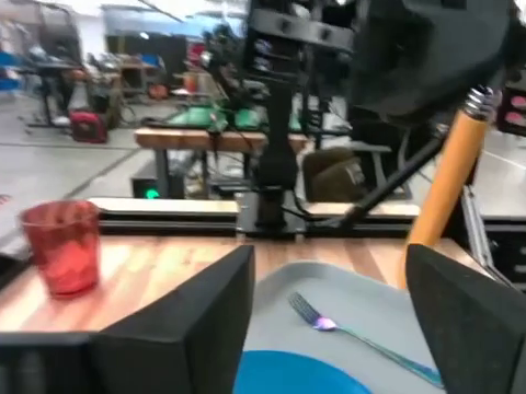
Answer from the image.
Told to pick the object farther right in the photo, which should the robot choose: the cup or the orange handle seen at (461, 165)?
The orange handle
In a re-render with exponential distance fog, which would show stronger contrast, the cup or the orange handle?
The orange handle
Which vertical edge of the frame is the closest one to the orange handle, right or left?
Right
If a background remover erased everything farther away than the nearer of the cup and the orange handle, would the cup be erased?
Yes
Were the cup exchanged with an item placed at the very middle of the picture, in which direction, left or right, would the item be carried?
Left
